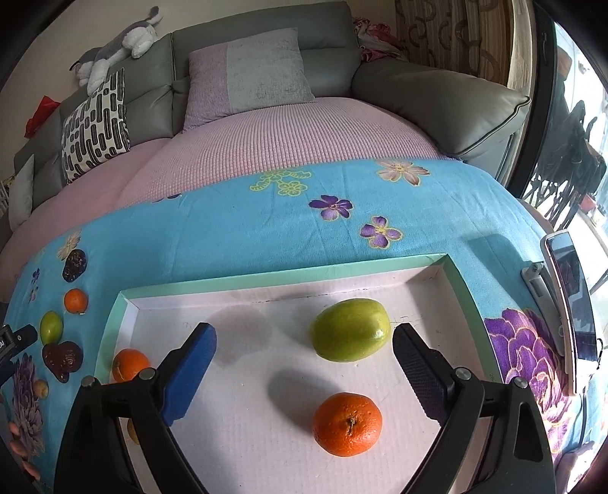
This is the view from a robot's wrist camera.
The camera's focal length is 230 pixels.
distance pixel 365,138 to pixel 376,132 (centimeters):
3.8
farther from lens, pixel 365,138 or pixel 458,310:
pixel 365,138
pixel 297,148/pixel 482,228 farther from lens:
pixel 297,148
lens-to-pixel 357,423 distance (centimeters):
9.5
pixel 275,235 depth value (centimeters):
23.2
pixel 376,132 distance to camera (centimeters):
38.8
